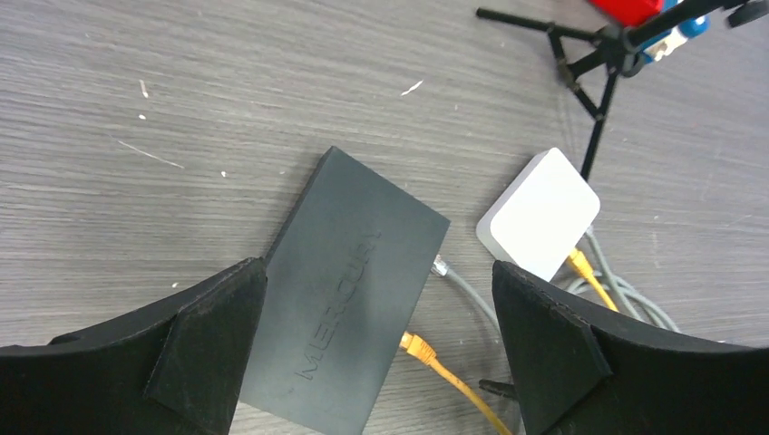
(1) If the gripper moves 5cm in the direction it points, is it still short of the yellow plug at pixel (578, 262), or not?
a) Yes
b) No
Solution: a) Yes
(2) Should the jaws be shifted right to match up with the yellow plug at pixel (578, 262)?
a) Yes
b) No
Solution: a) Yes
